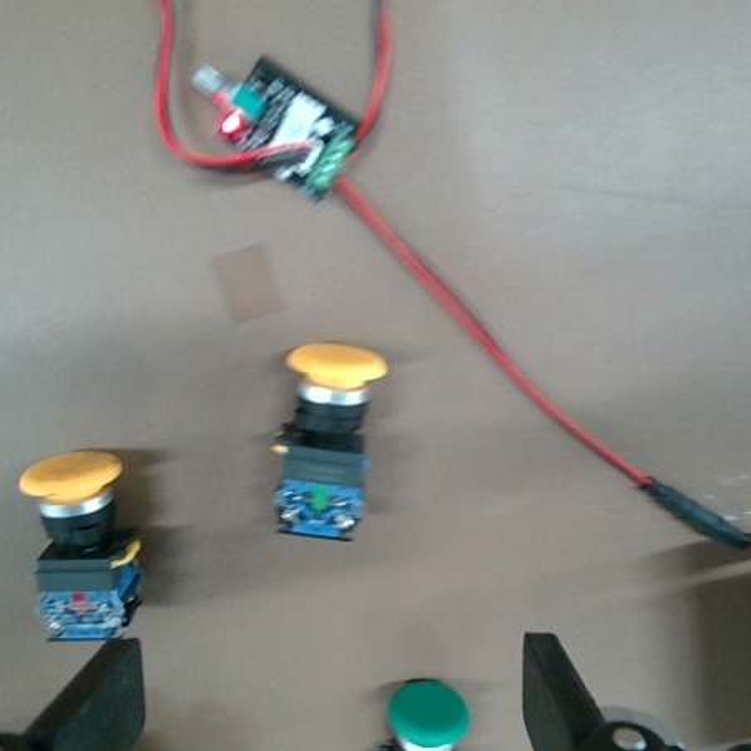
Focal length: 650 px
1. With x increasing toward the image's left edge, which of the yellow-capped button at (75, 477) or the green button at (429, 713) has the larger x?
the yellow-capped button
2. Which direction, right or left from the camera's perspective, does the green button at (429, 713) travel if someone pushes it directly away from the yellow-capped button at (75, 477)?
right
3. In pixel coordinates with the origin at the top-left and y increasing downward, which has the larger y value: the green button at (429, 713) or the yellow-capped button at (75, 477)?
the green button
